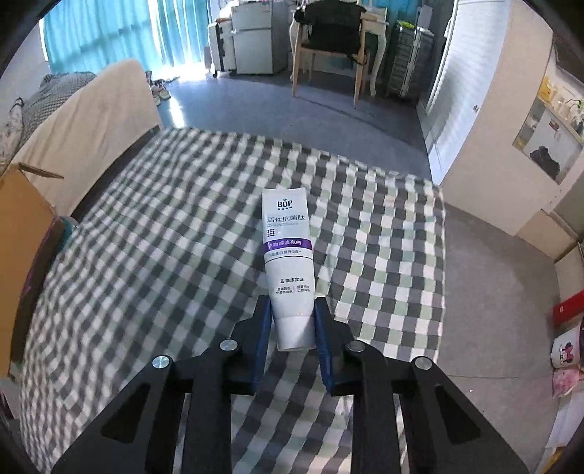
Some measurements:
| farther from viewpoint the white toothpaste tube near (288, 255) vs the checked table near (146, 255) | the checked table |
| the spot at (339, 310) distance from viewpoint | 14 cm |
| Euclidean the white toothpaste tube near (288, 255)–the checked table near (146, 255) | 13 cm |
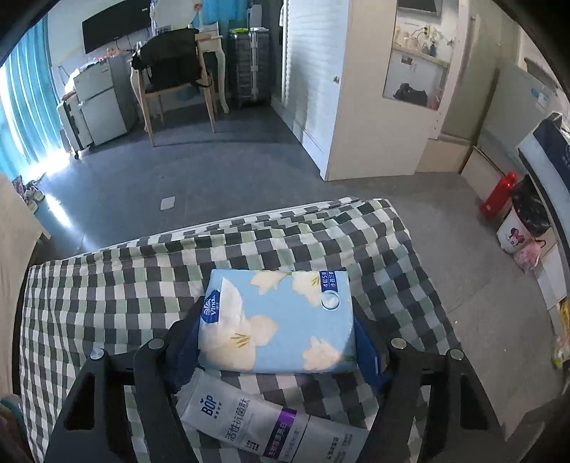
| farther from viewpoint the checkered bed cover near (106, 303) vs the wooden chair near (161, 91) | the wooden chair |
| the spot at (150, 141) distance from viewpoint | 133 cm |
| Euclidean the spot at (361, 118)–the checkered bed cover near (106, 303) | 96 cm |
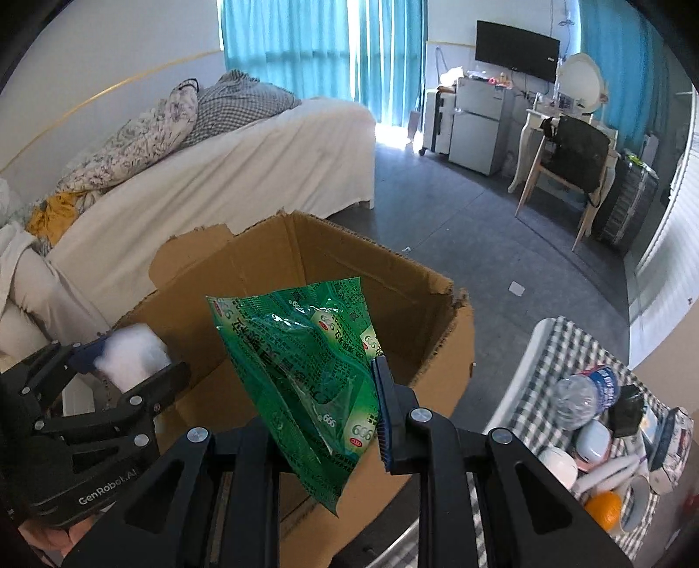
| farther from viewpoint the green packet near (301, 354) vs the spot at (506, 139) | the spot at (506, 139) |
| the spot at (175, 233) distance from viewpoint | 75 cm |
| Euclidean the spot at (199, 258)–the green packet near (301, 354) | 24 cm |
